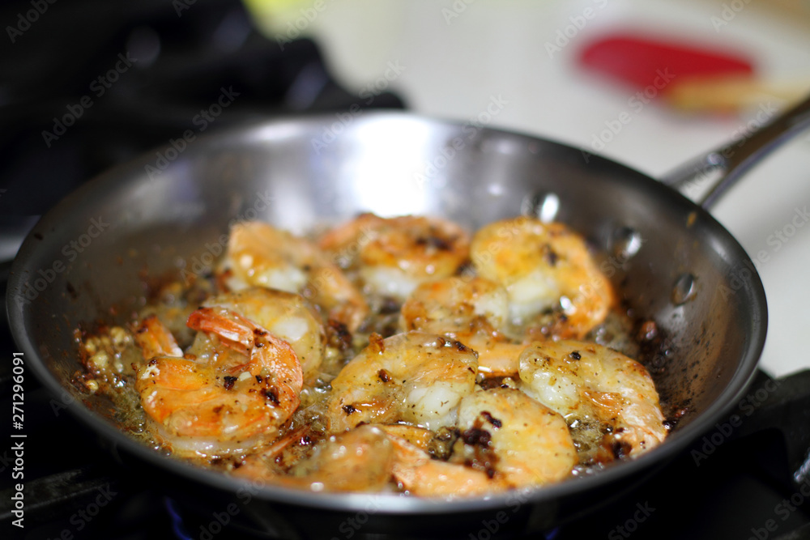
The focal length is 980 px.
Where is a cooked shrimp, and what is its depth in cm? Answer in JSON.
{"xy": [221, 387], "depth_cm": 30.1}
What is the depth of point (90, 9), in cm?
55.3
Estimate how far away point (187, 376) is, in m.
0.302
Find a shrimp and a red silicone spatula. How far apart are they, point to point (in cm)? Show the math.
Shrimp: at (490, 448), depth ≈ 28.2 cm
Red silicone spatula: at (658, 61), depth ≈ 59.1 cm
Difference across the image ≈ 21.8 cm
Depth difference = 59.1 − 28.2 = 30.9 cm
Distance = √(difference across the image² + depth difference²) = √(21.8² + 30.9²) = 37.8 cm
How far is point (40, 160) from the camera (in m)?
0.470
